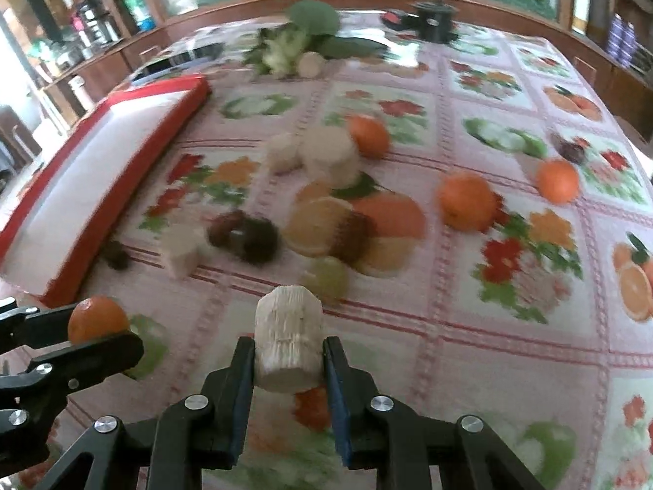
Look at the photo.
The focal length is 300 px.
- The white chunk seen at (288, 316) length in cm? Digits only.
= 4.3
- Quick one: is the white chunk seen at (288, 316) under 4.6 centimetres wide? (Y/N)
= Y
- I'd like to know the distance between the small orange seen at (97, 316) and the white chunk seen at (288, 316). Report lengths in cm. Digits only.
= 8.7
